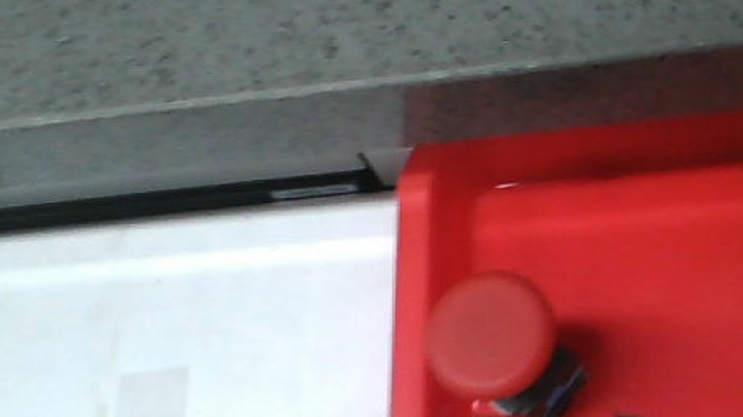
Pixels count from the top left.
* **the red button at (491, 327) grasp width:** 3.9 centimeters
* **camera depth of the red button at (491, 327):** 24.3 centimeters
